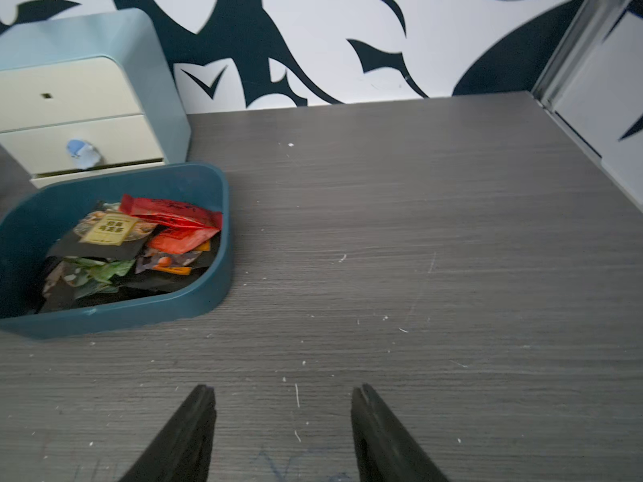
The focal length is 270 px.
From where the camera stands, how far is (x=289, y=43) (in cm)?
43.8

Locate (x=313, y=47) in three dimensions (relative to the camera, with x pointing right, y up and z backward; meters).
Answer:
(-0.015, 0.296, -0.447)

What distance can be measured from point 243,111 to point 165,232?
0.310 metres

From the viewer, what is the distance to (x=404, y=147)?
411 millimetres

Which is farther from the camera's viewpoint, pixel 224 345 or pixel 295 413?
pixel 224 345

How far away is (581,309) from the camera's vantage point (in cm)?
27.0

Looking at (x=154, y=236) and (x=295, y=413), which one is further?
(x=154, y=236)

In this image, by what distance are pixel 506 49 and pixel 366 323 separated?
0.490 metres

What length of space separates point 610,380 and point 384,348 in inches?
6.64

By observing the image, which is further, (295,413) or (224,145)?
(224,145)

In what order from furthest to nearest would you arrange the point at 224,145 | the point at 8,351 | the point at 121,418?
the point at 224,145 > the point at 8,351 > the point at 121,418

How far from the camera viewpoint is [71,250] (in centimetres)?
22.2

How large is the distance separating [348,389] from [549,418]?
14.7cm

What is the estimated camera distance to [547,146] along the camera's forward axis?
41.0cm

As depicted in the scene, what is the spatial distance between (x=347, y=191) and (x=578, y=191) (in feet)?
0.882

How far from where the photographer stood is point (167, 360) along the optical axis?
0.233m

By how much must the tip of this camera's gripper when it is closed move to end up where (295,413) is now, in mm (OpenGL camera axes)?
(-11, -78, -119)

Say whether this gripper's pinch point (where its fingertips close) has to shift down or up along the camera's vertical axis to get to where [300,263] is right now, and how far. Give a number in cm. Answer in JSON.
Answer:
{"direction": "up", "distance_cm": 2.8}

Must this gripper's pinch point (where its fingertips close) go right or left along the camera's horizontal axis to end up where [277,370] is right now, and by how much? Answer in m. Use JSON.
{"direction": "left", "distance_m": 0.029}

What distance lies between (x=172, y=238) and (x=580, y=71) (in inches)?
24.45

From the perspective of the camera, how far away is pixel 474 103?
1.562 ft

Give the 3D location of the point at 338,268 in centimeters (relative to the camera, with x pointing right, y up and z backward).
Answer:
(1.6, -2.7, -29.0)

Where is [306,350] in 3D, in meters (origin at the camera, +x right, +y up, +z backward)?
(-0.015, -0.092, -0.242)

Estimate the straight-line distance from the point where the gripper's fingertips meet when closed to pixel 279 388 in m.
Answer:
0.147

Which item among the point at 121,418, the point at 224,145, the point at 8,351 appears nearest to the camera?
the point at 121,418

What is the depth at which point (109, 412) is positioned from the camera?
208mm

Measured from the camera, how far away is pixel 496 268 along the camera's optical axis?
293mm
